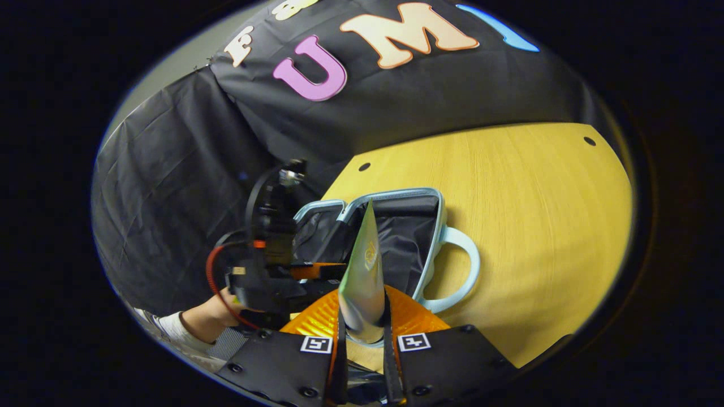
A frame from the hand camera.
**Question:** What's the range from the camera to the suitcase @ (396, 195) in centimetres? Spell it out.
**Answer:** thirty-nine centimetres

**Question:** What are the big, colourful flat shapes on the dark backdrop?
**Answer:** They are decorative letters of the alphabet.

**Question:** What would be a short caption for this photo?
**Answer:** Gripper holding an item over an open case

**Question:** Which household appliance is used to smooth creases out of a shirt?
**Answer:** An iron

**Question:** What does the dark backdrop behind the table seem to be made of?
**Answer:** Black fabric

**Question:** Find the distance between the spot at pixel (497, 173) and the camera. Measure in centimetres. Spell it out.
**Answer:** thirty-four centimetres

